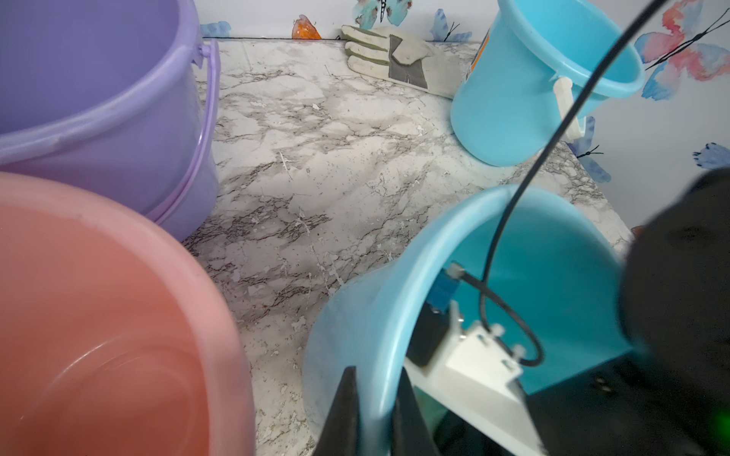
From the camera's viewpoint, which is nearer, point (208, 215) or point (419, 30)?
point (208, 215)

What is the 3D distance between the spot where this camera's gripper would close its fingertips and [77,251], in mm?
147

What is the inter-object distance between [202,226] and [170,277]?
0.215 metres

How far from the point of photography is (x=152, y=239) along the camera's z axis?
0.105 meters

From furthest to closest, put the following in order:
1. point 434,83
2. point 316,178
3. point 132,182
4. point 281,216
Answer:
point 434,83
point 316,178
point 281,216
point 132,182

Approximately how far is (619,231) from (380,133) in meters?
0.482

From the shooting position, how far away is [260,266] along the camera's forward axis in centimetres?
28.8

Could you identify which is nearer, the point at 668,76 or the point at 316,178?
the point at 316,178

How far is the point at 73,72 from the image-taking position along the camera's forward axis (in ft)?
0.727

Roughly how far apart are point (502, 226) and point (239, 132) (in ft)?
1.164

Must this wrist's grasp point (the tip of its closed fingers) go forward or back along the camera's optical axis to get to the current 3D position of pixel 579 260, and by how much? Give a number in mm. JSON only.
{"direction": "forward", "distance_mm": 46}

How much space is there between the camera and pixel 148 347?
0.748 ft

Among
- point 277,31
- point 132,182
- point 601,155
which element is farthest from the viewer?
point 601,155

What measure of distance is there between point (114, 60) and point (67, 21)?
0.030 metres

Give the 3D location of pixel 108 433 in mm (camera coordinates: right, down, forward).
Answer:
(-207, 149, 203)

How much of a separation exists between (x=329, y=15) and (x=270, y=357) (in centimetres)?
53.7

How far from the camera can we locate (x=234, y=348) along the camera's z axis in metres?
0.102

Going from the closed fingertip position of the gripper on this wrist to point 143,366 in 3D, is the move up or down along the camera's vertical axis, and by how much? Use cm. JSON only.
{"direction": "down", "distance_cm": 6.1}

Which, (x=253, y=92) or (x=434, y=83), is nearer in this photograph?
(x=253, y=92)

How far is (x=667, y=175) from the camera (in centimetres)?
49.4

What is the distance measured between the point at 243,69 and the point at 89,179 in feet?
1.095

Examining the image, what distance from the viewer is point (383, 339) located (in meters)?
0.070

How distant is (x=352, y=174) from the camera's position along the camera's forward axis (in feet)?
1.223

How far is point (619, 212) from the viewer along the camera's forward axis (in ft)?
1.845

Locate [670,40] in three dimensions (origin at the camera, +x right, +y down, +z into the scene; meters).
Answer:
(0.529, -0.316, 0.449)

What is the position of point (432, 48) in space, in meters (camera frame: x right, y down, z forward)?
(0.139, -0.375, 0.558)

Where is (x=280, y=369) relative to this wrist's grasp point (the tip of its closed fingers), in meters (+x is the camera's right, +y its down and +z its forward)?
(-0.088, 0.077, 0.160)
